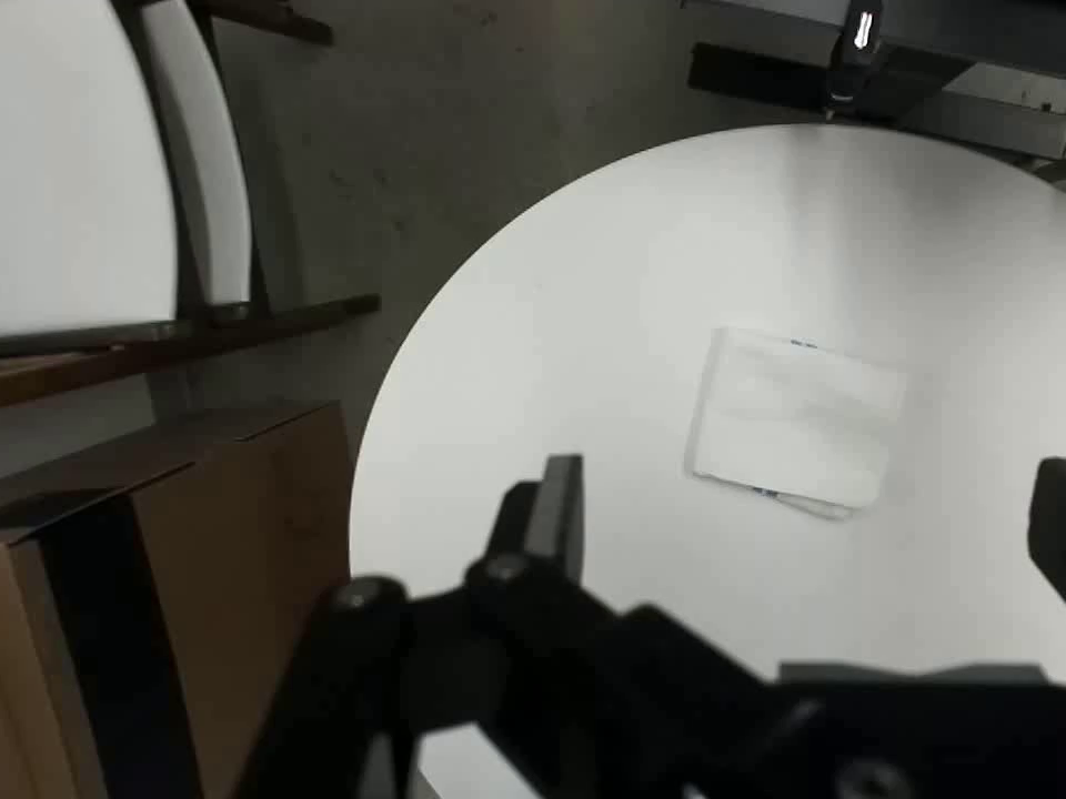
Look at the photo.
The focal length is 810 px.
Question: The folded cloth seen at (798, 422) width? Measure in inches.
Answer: about 7.0 inches

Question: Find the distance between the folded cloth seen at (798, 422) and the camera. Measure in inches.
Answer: about 29.1 inches

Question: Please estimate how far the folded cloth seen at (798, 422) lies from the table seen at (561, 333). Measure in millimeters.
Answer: about 236 millimeters

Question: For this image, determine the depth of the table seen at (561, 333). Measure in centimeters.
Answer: about 77.0 centimeters

